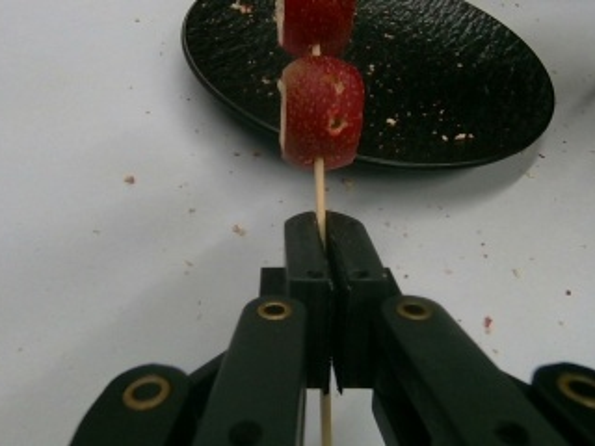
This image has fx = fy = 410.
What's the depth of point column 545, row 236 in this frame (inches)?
about 7.3 inches
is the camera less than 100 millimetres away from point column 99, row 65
nope
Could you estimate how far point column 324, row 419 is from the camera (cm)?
about 9.3 centimetres
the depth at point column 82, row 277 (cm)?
about 14.2 centimetres
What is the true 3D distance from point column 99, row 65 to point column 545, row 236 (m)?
about 0.246 metres
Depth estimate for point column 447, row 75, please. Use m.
about 0.246 metres
